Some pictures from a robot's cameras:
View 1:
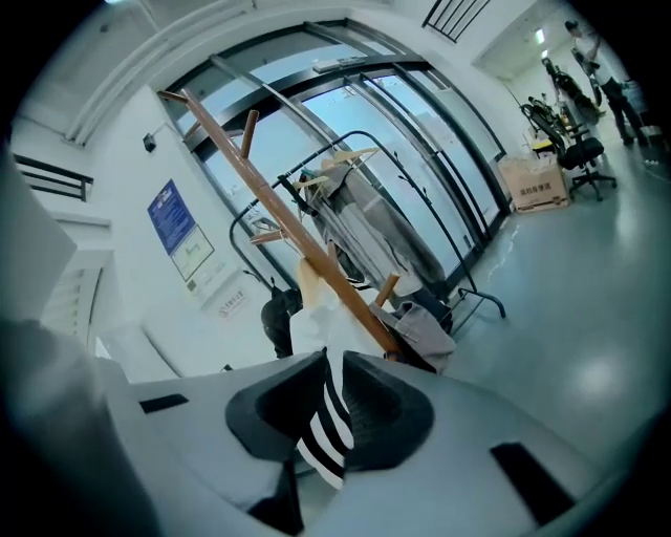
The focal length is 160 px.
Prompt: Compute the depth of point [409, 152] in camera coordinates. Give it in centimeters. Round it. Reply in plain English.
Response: The depth is 123 centimeters.

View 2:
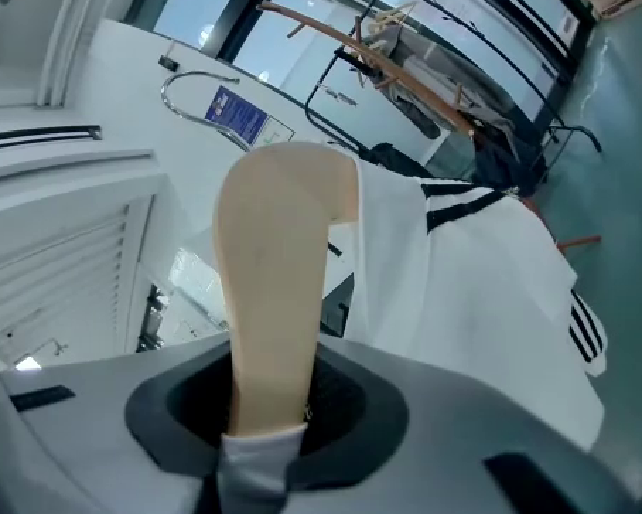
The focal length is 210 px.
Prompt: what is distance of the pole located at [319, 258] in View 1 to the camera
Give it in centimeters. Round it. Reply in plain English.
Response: 27 centimeters from the camera.

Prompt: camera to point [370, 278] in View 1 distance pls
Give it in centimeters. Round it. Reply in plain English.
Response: Somewhere near 96 centimeters.

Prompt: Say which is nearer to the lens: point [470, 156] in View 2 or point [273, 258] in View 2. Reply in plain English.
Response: Point [273, 258] in View 2 is nearer the lens.

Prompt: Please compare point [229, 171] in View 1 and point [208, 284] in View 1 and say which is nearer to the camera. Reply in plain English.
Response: It's point [208, 284] in View 1.

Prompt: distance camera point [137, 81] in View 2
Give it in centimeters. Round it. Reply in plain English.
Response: The depth is 135 centimeters.

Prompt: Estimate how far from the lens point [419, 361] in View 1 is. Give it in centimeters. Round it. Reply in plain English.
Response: Close to 25 centimeters.

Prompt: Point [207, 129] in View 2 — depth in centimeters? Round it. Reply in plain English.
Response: 142 centimeters from the camera.

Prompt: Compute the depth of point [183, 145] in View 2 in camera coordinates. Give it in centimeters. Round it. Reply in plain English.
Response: I'd estimate 156 centimeters.

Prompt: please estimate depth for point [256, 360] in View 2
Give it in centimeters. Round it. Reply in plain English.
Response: Roughly 8 centimeters.

